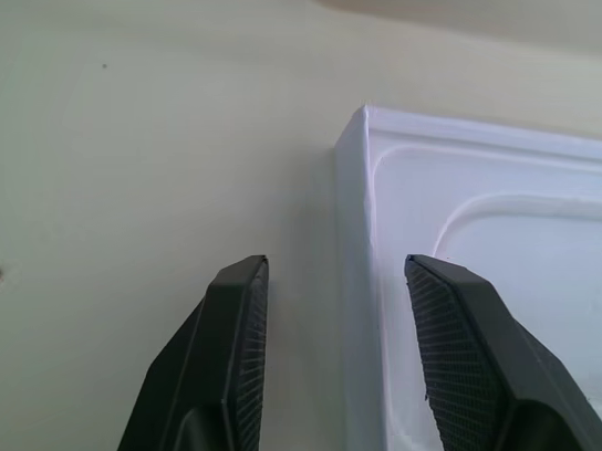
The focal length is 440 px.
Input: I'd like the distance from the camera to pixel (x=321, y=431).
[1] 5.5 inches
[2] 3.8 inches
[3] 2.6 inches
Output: [2] 3.8 inches
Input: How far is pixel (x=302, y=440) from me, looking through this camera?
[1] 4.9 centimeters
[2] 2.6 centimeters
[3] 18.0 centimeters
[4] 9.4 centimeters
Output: [4] 9.4 centimeters
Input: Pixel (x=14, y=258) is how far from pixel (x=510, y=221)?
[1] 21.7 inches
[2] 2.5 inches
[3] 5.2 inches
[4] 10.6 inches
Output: [3] 5.2 inches
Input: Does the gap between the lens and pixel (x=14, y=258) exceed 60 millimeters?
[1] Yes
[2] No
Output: [1] Yes
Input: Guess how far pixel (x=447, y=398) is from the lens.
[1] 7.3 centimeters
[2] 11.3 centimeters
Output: [1] 7.3 centimeters
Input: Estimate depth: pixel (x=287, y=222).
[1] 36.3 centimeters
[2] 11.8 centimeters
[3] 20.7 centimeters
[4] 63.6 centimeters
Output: [2] 11.8 centimeters
